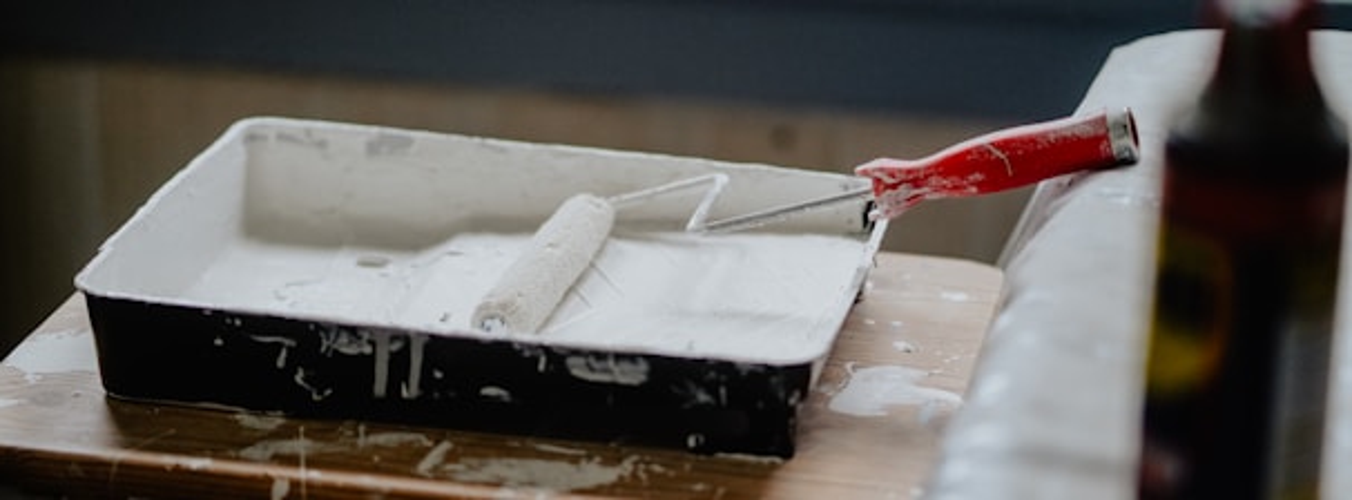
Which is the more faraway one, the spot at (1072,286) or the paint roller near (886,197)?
The paint roller near (886,197)
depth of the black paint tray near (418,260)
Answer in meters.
1.44 m
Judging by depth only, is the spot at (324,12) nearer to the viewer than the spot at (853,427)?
No
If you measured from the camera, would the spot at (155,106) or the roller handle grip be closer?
The roller handle grip
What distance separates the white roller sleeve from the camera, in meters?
1.34 m
